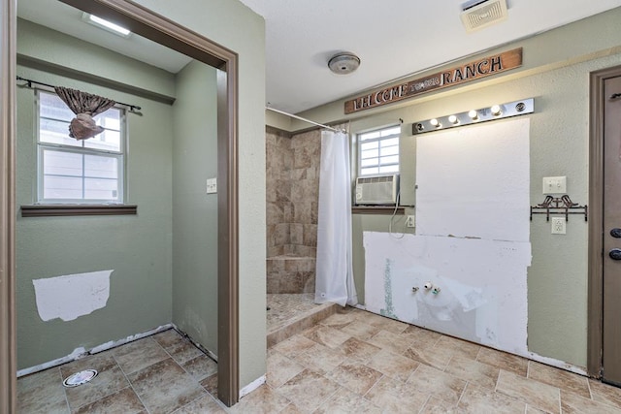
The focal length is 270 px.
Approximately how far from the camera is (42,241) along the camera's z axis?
190 cm

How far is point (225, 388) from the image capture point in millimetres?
1572

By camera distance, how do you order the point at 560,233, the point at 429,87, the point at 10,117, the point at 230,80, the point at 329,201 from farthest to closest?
the point at 329,201 > the point at 429,87 > the point at 560,233 > the point at 230,80 > the point at 10,117

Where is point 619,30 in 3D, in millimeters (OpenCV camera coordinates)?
(1902, -1087, 1639)

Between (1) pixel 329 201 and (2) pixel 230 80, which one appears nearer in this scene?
(2) pixel 230 80

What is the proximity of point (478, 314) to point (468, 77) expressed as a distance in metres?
1.96

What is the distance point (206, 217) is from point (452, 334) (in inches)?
91.9

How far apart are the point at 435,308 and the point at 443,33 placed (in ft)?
7.39

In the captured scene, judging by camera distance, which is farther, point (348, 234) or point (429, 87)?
point (348, 234)

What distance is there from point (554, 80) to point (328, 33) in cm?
166

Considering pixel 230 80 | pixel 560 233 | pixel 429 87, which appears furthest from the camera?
pixel 429 87

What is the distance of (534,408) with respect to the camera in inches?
60.1

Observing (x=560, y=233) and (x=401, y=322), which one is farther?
(x=401, y=322)

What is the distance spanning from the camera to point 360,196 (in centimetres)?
300

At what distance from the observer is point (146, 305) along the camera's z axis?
7.85ft

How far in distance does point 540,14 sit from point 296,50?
163cm

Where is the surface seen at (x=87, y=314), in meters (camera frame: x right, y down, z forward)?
(-1.75, 0.84, 2.09)

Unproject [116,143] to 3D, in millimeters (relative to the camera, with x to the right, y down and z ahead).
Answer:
(-1672, -545, 2299)

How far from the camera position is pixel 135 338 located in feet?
7.61

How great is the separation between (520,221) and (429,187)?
2.41 feet

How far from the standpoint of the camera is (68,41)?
6.34 ft

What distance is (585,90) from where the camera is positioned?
1800mm

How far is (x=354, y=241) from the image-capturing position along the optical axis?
9.95 feet
